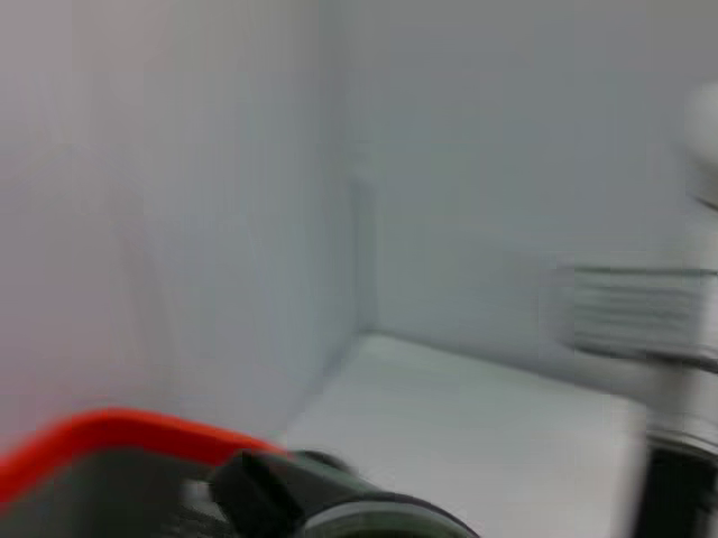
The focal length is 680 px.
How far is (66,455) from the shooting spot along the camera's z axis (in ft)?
1.42

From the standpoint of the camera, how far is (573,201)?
2.434 ft

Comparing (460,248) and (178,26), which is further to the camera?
(460,248)

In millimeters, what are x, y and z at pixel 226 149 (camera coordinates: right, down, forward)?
(-109, -108, 594)

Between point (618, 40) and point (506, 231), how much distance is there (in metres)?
0.23

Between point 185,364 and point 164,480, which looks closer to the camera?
point 164,480

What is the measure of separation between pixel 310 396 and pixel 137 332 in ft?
0.96

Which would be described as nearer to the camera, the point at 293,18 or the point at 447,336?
the point at 293,18

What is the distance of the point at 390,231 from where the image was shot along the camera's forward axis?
2.728 ft

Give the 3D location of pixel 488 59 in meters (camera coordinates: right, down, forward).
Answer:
(0.142, -0.222, 0.713)

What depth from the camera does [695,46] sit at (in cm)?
64.6

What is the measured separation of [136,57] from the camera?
1.572ft

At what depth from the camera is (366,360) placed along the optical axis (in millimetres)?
835

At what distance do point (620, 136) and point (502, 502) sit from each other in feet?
1.25

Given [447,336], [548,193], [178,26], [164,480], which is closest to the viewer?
[164,480]

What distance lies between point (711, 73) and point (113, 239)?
0.56 meters

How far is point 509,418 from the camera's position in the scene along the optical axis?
29.23 inches

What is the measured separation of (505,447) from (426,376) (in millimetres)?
140

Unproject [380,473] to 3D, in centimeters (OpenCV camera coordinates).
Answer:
(2.8, 19.4, 66.2)

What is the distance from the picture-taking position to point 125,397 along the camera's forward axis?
51.4cm

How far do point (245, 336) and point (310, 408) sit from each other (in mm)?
134

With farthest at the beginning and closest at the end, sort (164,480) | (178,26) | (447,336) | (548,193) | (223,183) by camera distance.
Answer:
(447,336)
(548,193)
(223,183)
(178,26)
(164,480)

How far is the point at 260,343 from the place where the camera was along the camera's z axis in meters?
0.69
